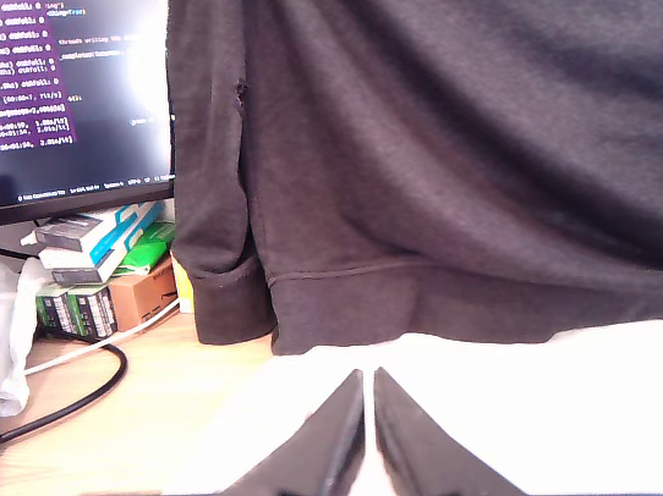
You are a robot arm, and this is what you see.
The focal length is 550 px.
- What's the spatial distance between pixel (486,488) and pixel (318,483)? I need it in cm.
- Best guess: 2.4cm.
- distance from camera to pixel (346,470)? I need it in cm.
- Around 10.0cm.
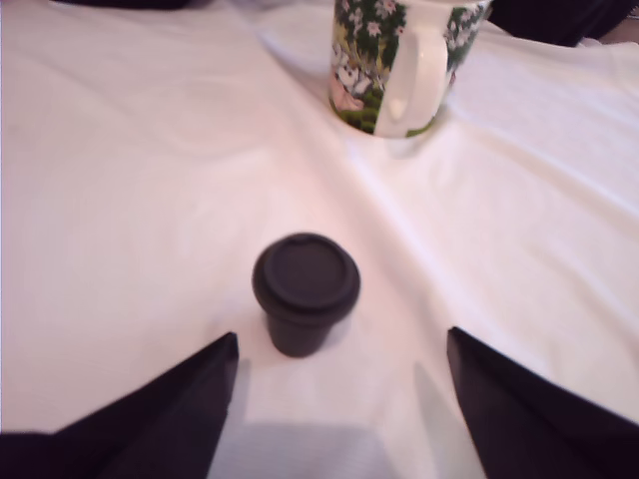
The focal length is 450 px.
- What's the spatial distance between pixel (437,302) and pixel (145,274)? I need it in cm.
- Best guess: 11.7cm.
- distance from camera to pixel (276,433)? I need it in cm.
- Around 14.5cm.
